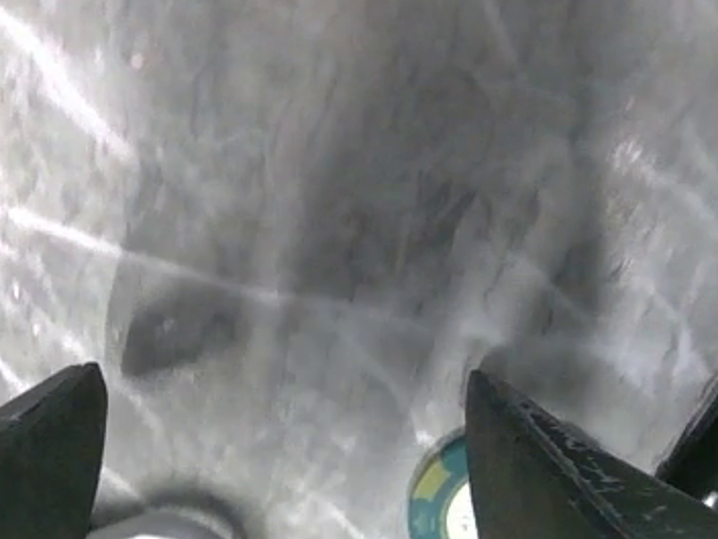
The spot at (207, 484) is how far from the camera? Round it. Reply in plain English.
Around 17 cm.
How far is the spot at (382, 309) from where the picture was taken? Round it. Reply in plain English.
Looks like 15 cm.
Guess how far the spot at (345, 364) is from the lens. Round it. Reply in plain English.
Looks like 15 cm.
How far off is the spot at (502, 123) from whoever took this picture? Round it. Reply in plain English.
Roughly 13 cm.
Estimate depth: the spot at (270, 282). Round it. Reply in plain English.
15 cm.
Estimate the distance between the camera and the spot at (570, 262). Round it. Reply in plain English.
It's about 14 cm away.
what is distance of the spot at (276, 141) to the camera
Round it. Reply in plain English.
About 14 cm from the camera.
